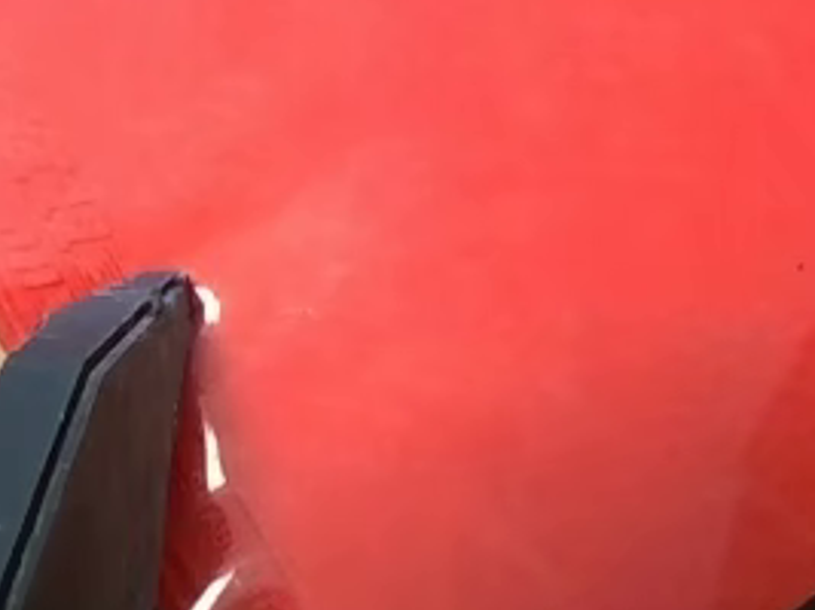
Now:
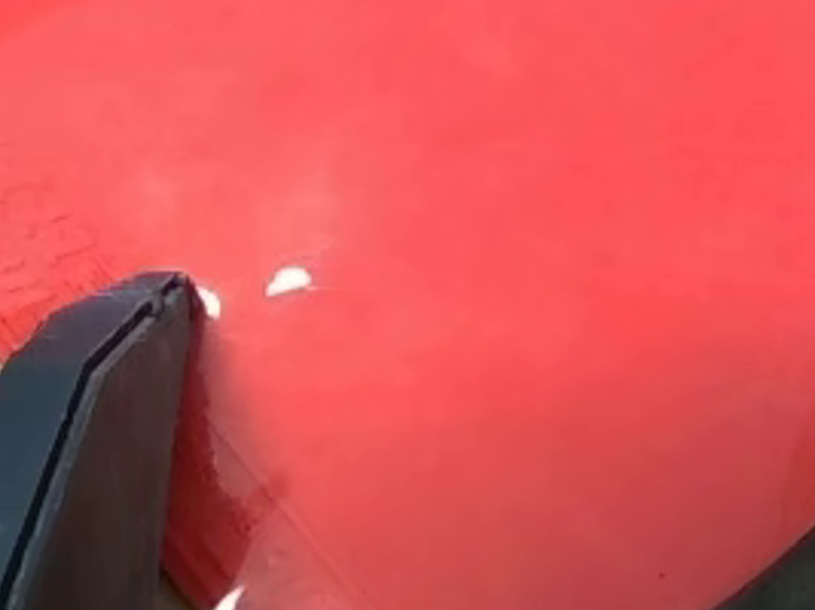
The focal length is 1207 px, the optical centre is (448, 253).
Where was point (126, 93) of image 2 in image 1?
[165, 86]
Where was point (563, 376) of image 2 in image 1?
[558, 437]
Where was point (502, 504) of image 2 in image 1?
[478, 557]
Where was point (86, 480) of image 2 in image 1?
on the gripper
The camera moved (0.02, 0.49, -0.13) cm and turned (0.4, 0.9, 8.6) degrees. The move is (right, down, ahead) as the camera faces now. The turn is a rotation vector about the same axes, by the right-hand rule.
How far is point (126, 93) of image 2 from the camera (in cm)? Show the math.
Match in image 1: (165, 86)
Lens distortion: small
Without the rotation = (165, 86) rotated by (-0.4, -0.9, -8.6) degrees = (124, 140)
Disparity in y = 140 − 93 = 47 px
Pixels from centre = 140 − 253 = -113 px
Depth = (focal length × move down − pixels from centre × move ahead) ÷ disparity = (1207 × 0.49 − (-113) × (-0.13)) ÷ 47 = (591.43 − 14.69) ÷ 47 = 576.74 ÷ 47 = 12.3 cm
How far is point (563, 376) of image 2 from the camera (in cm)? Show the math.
Match in image 1: (558, 437)
Lens distortion: small
Without the rotation = (558, 437) rotated by (-0.4, -0.9, -8.6) degrees = (566, 428)
Disparity in y = 428 − 376 = 52 px
Pixels from centre = 428 − 253 = 175 px
Depth = (focal length × move down − pixels from centre × move ahead) ÷ disparity = (1207 × 0.49 − 175 × (-0.13)) ÷ 52 = (591.43 − (-22.75)) ÷ 52 = 614.18 ÷ 52 = 11.8 cm
